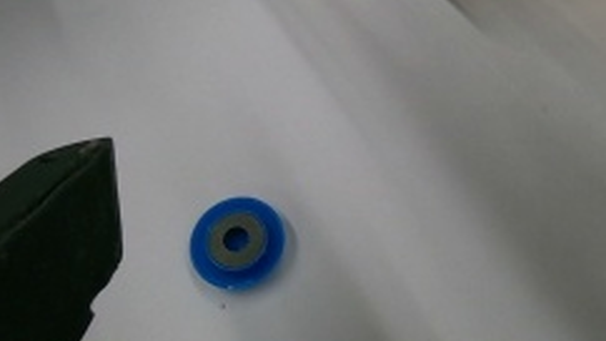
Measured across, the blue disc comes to 29 mm.
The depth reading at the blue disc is 170 mm.
